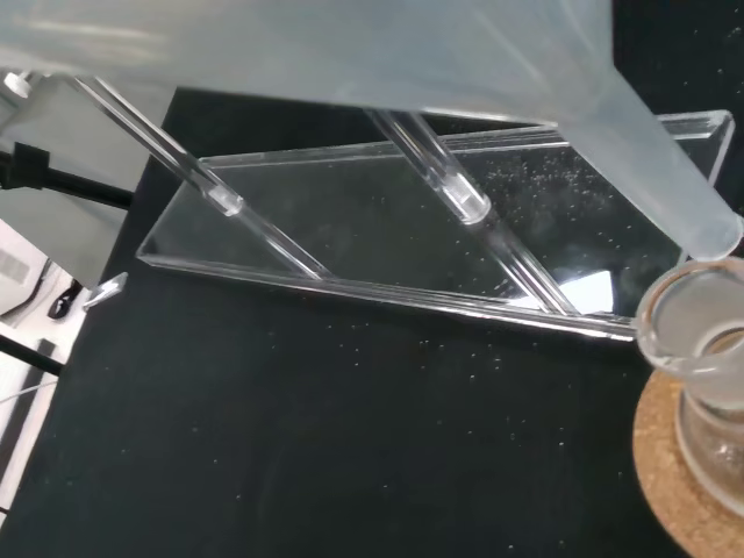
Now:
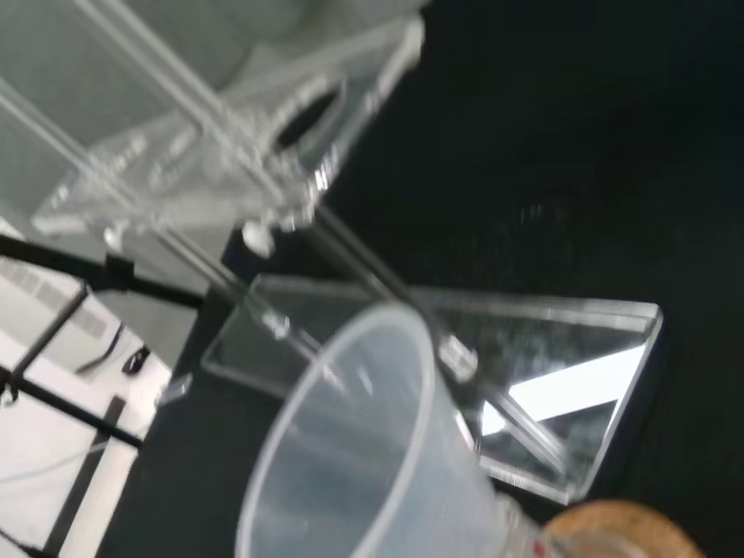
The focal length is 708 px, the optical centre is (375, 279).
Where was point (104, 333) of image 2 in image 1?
[26, 276]
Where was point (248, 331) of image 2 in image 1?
[191, 215]
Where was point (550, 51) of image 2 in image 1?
out of view
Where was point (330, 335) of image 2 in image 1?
[294, 205]
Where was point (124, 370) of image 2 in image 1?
[51, 314]
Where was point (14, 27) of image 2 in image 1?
out of view
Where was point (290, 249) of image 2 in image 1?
[236, 124]
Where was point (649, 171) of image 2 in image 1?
out of view
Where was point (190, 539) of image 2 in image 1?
[132, 448]
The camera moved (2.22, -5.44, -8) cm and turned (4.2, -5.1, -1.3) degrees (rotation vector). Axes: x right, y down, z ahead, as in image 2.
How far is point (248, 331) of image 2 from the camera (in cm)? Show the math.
In image 1: (191, 215)
Lens distortion: small
Without the rotation = (191, 215) rotated by (-4.2, 5.1, 1.3) degrees = (258, 264)
Parallax in y = 264 - 331 = -67 px
Pixels from centre = 264 - 279 = -15 px
Depth = (focal length · move down - pixels from centre · move ahead) / parallax = (708 · (-5.44) - (-15) · (-8)) / (-67) = (-3851.52 - 120) / (-67) = -3971.52 / (-67) = 59.3 cm
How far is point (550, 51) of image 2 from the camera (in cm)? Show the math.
In image 1: out of view, so can't triangulate
Depth ≈ 56.2 cm
